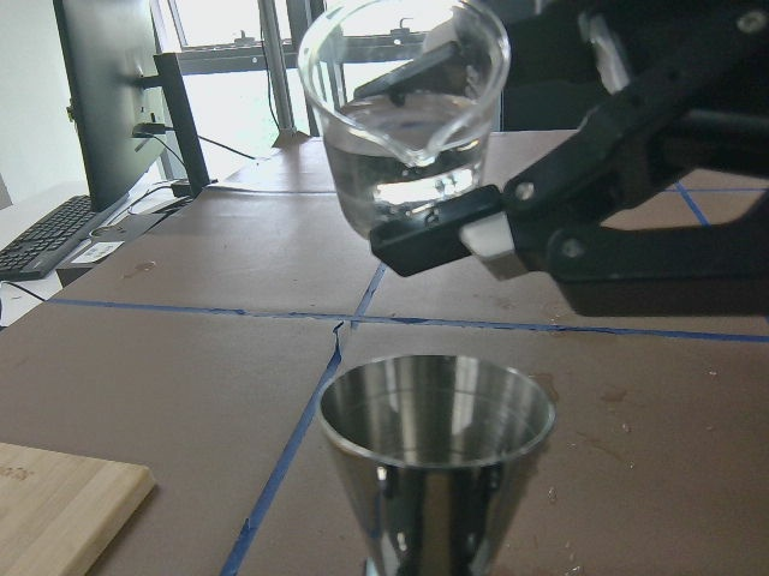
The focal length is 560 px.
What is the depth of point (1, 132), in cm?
198.5
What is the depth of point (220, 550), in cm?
35.4
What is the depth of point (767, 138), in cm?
12.8
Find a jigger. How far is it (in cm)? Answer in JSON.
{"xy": [436, 468], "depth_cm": 14.2}
